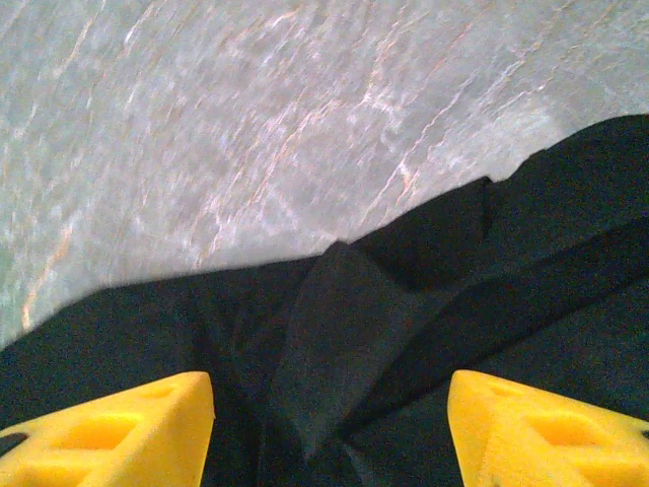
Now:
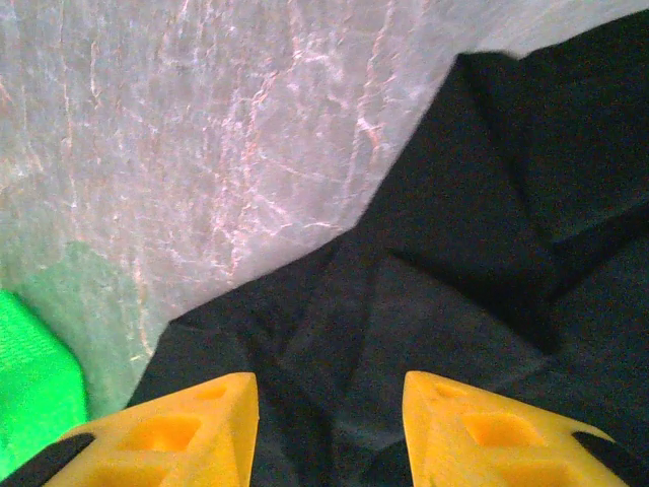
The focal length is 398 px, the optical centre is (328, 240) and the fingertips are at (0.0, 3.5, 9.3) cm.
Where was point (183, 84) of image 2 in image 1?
[240, 76]
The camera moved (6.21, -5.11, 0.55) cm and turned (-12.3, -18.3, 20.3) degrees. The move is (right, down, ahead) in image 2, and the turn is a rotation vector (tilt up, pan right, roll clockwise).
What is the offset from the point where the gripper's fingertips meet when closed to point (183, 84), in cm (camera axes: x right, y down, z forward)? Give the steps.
Same point in image 1: (240, 76)
Lens distortion: small
With the camera's turn undone = (240, 76) rotated by (12.3, 18.3, -20.3) degrees = (293, -1)
Shift in x = 293 - 183 = 110 px
Pixels from centre = 293 - 328 = -35 px
Depth = (focal length * move right - pixels from centre * move ahead) / shift = (398 * 6.21 - (-35) * 0.55) / 110 = (2471.58 - (-19.25)) / 110 = 2490.83 / 110 = 22.6 cm
Right of the camera ~ -8.4 cm
Down from the camera ~ -8.9 cm
Offset = (right, down, depth) - fingertips = (-8.4, -8.9, 22.6) - (0.0, 3.5, 9.3) = (-8.4, -12.4, 13.3) cm
Is that point where the fingertips would close? no
